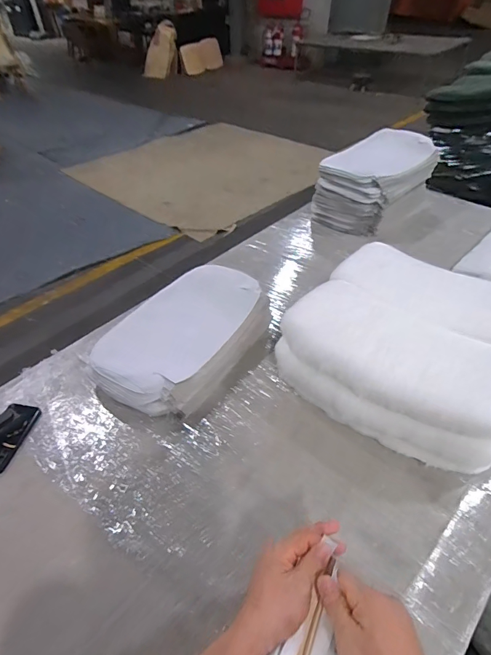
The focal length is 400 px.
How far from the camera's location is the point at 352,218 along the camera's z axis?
143.1 centimetres

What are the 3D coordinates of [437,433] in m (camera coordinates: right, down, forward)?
(0.335, 0.190, 0.710)

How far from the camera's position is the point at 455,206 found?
1622 mm

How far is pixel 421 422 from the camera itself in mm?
719

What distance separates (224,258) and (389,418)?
80.6cm

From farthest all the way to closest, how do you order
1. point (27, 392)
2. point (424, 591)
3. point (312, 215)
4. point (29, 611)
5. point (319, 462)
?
point (312, 215) → point (27, 392) → point (319, 462) → point (424, 591) → point (29, 611)

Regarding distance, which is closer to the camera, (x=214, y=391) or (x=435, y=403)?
(x=435, y=403)

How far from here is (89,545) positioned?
2.066ft

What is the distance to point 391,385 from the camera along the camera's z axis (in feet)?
2.418

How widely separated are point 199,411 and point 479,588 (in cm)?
58.4

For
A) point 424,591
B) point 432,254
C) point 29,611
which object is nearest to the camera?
point 29,611

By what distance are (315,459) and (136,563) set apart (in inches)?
14.96

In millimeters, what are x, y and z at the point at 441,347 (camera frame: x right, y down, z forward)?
(372, 43, 791)

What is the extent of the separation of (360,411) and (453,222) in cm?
106.0

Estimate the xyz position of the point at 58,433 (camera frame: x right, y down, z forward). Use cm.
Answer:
(-40.2, 23.0, 80.7)

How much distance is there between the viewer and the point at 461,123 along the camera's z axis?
2205 millimetres

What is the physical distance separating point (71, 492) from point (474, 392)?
74.6 centimetres

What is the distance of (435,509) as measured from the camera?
69.3cm

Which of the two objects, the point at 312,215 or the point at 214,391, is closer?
the point at 214,391

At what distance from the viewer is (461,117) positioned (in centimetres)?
219.3

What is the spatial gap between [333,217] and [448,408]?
0.942 m

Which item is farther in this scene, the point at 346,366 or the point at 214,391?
the point at 214,391

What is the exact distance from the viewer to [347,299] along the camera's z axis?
86.0 cm
